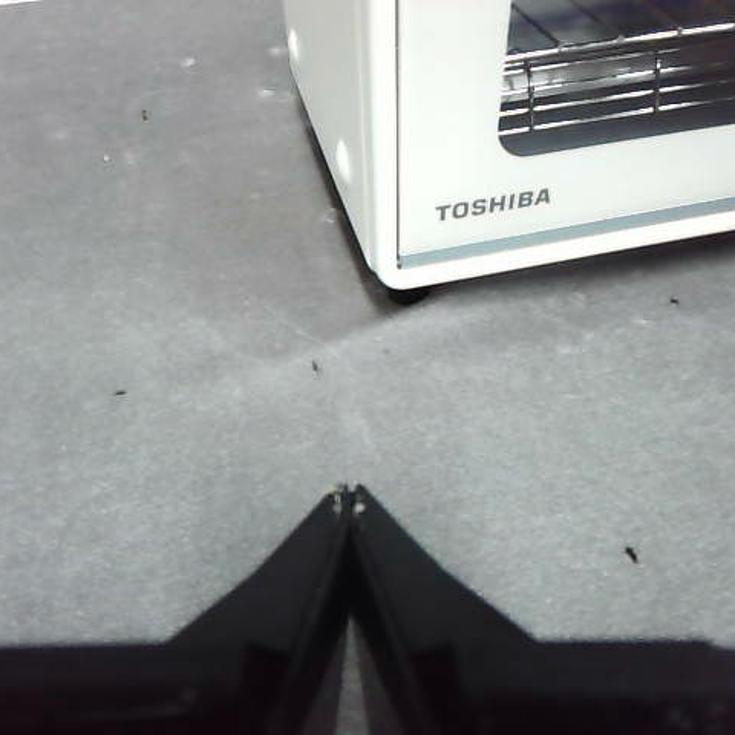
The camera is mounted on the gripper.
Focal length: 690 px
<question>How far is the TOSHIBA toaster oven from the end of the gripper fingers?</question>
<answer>Around 15 cm</answer>
